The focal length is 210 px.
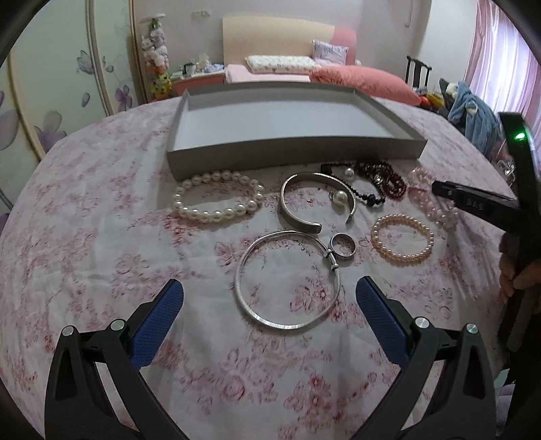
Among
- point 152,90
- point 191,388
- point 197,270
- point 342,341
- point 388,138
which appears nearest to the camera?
point 191,388

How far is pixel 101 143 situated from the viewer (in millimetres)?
244

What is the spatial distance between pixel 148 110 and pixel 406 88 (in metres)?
1.536

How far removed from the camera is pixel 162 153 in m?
0.216

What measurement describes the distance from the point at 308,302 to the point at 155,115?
14.46 inches

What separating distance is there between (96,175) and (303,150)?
0.254 metres

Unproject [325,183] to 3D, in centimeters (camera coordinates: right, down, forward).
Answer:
(5.3, -3.5, 19.2)

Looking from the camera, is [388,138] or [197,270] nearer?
[197,270]

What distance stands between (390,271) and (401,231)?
0.155 feet

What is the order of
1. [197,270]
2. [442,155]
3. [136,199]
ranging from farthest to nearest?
1. [442,155]
2. [136,199]
3. [197,270]

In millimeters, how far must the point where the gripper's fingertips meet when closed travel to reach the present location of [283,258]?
18

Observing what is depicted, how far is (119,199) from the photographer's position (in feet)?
0.556

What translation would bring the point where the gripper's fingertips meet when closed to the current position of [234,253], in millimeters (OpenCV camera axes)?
(-25, -12, 13)

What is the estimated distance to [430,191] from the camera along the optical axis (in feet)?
0.664

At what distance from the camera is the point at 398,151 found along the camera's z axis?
22.0 centimetres

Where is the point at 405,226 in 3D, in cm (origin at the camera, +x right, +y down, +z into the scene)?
(12.7, 0.6, 16.6)

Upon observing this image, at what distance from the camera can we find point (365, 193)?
0.188 metres

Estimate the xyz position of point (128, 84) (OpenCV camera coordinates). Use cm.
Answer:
(-124.8, -120.3, 123.2)

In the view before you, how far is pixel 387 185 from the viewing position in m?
0.194

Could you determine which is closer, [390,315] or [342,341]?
[390,315]

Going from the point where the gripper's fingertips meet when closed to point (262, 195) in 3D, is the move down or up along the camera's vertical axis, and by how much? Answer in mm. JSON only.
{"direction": "up", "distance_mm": 56}

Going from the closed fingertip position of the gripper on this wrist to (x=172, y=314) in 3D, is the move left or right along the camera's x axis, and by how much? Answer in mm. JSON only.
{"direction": "left", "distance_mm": 50}

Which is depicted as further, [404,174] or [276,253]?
[404,174]

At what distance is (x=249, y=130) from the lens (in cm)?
24.7

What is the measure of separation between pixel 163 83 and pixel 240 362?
2.153m

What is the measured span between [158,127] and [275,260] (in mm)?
266

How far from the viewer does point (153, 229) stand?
0.494 feet
